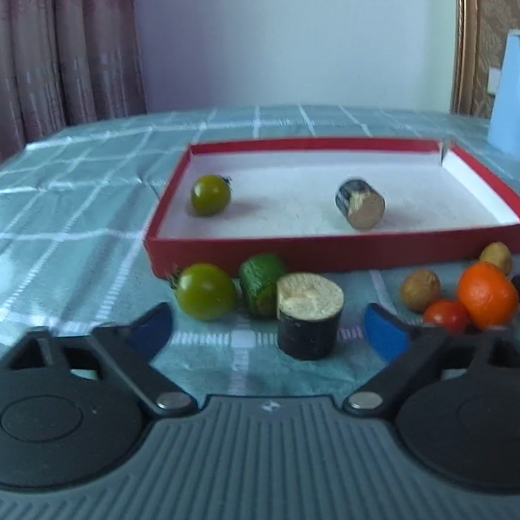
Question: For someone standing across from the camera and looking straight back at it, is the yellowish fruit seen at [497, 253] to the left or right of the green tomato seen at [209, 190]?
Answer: Left.

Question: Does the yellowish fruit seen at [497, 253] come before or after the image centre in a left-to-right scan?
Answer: After.

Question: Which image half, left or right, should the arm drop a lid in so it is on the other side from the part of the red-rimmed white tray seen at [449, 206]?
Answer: Left.

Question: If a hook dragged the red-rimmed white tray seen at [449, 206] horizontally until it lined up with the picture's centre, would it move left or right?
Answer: Left.

